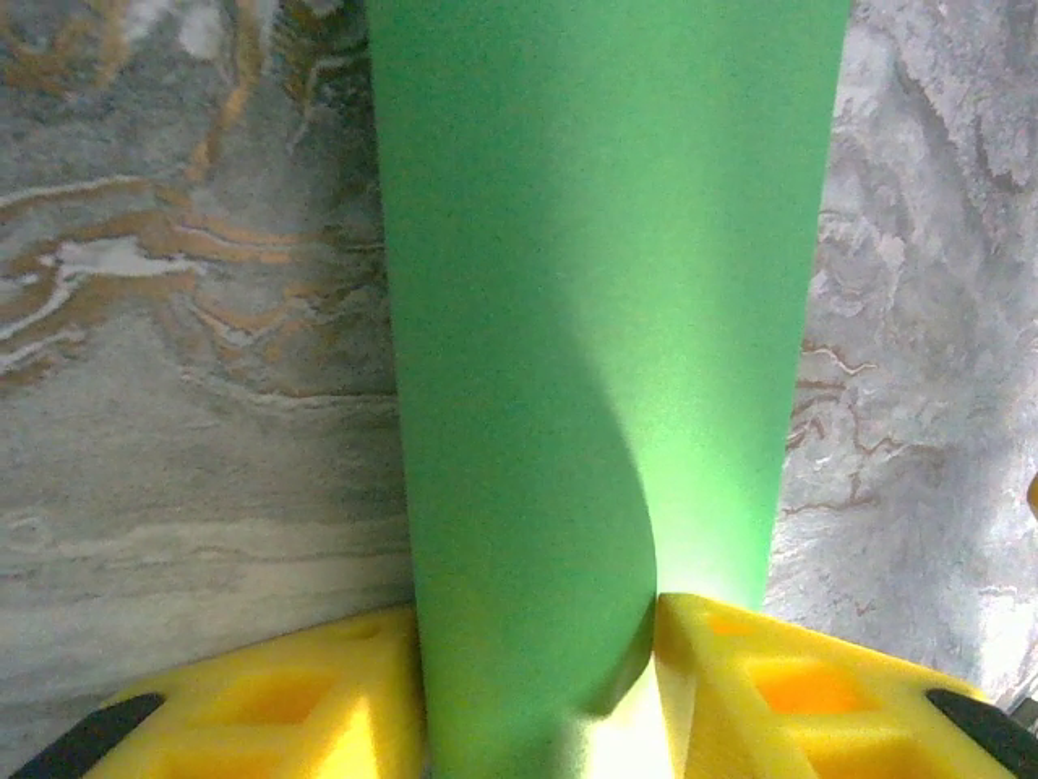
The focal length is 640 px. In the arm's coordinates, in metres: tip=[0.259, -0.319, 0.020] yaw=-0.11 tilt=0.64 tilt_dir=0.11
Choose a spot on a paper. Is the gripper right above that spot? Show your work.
Paper: pixel (600, 325)
Spot straight below the gripper: (536, 630)
Offset right in the image ≈ 0.001 m
Offset up in the image ≈ 0.047 m
Image right, in the arm's axes = (cos(yaw), sin(yaw)) = (cos(-0.11), sin(-0.11)) = (0.994, -0.110)
Image up, in the arm's axes = (-sin(yaw), cos(yaw)) = (0.110, 0.994)
Move = offset right * image right + offset up * image up = 0.001 * (0.994, -0.110) + 0.047 * (0.110, 0.994) = (0.006, 0.047) m
New position = tip + move = (0.259, -0.319) + (0.006, 0.047) = (0.265, -0.272) m
Length of the move = sqrt(0.006^2 + 0.047^2) = 0.047 m
Lined up (within 0.02 m)? 0.047 >= 0.02, so no
